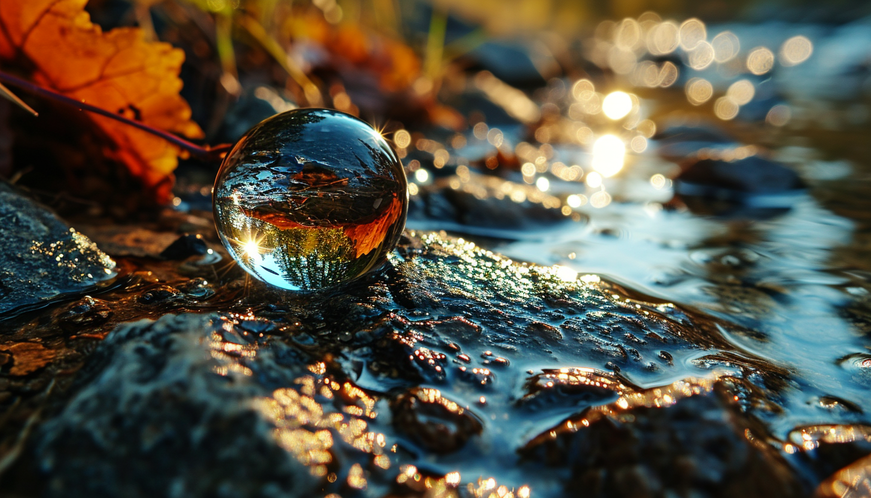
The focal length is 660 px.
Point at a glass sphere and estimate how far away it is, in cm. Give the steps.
Location: (310, 200)
Edges: (214, 215), (406, 182)
Size in pixels = sqrt((406 - 214)^2 + (215 - 182)^2) = 195 px
Actual size ≈ 5.9 cm
Depth = focal length * actual size / size in pixels = 660 * 5.9 / 195 = 20.0 cm
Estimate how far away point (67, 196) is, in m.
0.269
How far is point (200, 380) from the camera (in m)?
0.146
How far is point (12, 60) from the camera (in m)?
0.236
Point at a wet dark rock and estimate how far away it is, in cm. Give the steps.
Location: (480, 213)
Edges: (408, 207), (569, 221)
Size in pixels = sqrt((569 - 408)^2 + (221 - 207)^2) = 162 px
Actual size ≈ 7.7 cm
Depth = focal length * actual size / size in pixels = 660 * 7.7 / 162 = 31.4 cm
